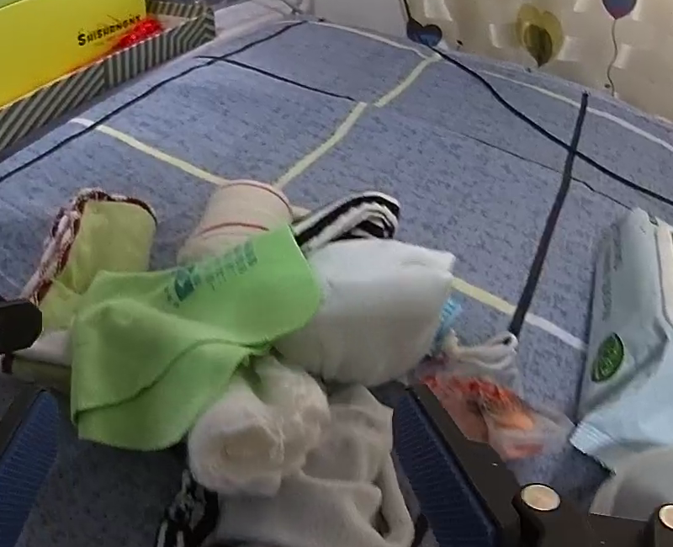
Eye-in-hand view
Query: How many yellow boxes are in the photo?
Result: Just one
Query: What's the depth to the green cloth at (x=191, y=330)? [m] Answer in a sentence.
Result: It's 0.168 metres away.
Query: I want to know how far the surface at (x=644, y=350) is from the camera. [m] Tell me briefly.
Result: Estimated at 0.190 metres.
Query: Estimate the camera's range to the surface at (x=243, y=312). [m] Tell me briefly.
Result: Around 0.175 metres.
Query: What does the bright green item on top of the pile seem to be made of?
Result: Soft fabric
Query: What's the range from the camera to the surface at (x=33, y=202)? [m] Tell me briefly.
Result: 0.290 metres, roughly.
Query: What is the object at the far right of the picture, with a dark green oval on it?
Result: It is a pale blue soft plastic package that looks like a pack of wipes.
